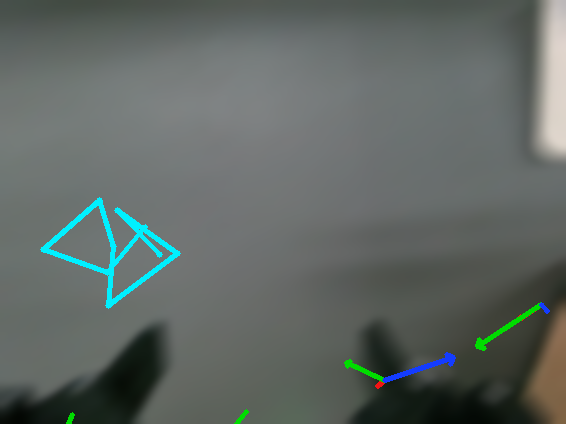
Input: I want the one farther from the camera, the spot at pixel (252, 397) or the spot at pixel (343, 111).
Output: the spot at pixel (252, 397)
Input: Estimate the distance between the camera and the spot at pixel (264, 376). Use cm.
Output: about 64.1 centimetres
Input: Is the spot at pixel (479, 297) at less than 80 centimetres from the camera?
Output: yes
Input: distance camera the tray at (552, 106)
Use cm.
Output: about 50.3 centimetres
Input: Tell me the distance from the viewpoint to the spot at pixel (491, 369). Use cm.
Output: about 59.8 centimetres
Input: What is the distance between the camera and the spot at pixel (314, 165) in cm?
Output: about 55.3 centimetres
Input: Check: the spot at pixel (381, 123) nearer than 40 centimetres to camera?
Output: no
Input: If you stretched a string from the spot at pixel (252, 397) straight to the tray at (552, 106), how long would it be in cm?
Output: about 70.1 centimetres
